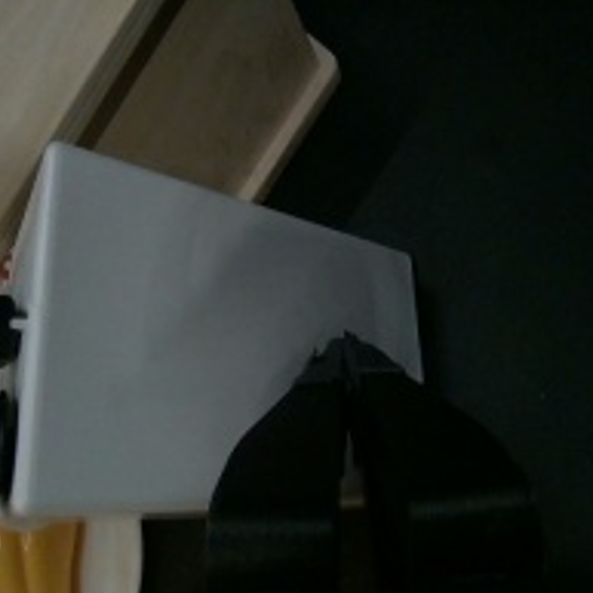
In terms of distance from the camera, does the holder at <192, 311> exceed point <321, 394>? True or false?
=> True.
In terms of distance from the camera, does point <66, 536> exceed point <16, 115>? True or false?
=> True.
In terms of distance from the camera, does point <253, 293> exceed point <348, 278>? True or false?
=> False.
